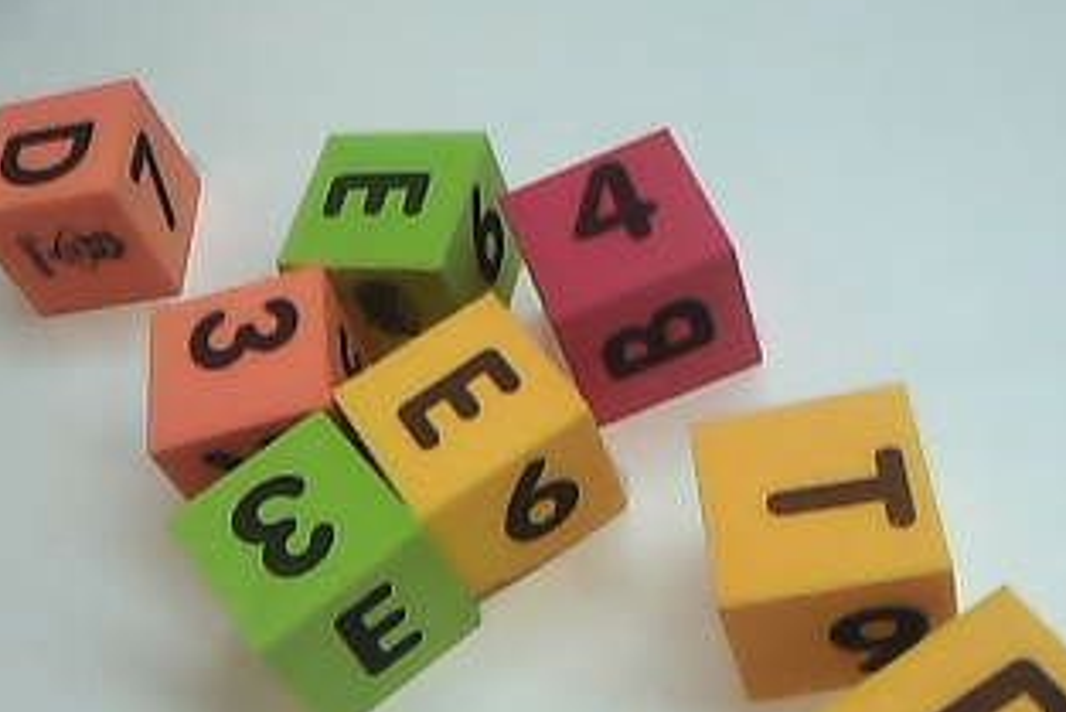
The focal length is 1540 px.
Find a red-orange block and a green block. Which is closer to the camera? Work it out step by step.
Red-orange block: pixel (86, 192), depth ≈ 47.1 cm
Green block: pixel (335, 584), depth ≈ 36.5 cm
Comparison: 36.5 < 47.1
Answer: green block
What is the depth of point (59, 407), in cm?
49.3
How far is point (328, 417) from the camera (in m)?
0.398
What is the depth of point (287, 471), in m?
0.388
